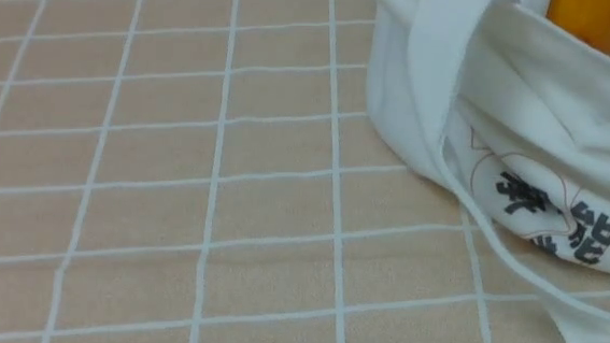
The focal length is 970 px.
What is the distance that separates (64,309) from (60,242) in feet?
0.11

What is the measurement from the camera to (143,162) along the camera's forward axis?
0.39 m

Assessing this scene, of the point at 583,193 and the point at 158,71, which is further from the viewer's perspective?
the point at 158,71

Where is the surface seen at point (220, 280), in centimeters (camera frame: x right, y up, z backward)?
(-2.9, -3.7, -33.7)

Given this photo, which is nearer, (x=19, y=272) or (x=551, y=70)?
(x=551, y=70)

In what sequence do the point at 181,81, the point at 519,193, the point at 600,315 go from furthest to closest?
the point at 181,81, the point at 519,193, the point at 600,315

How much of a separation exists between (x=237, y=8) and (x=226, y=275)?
19.0 cm

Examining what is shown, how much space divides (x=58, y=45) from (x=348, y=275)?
0.21 meters

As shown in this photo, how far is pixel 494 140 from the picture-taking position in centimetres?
32.7

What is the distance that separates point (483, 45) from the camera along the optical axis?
1.005 feet

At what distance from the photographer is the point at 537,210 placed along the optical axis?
0.32 metres

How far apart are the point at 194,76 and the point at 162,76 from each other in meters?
0.01

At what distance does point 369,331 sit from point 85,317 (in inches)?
3.67

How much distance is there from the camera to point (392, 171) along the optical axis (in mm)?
379

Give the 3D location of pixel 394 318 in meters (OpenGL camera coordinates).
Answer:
(0.029, -0.048, -0.316)

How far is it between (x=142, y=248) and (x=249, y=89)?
10.6cm

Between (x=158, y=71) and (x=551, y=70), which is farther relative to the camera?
(x=158, y=71)

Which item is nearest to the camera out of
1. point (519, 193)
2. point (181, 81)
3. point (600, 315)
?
point (600, 315)

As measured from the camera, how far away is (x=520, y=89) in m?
0.31

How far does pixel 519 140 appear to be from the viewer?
31.8 centimetres

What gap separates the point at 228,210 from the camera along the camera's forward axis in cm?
36.7

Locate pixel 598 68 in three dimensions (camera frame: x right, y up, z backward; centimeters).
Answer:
(8.7, 3.1, -28.5)

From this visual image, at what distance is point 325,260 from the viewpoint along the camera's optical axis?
340 millimetres
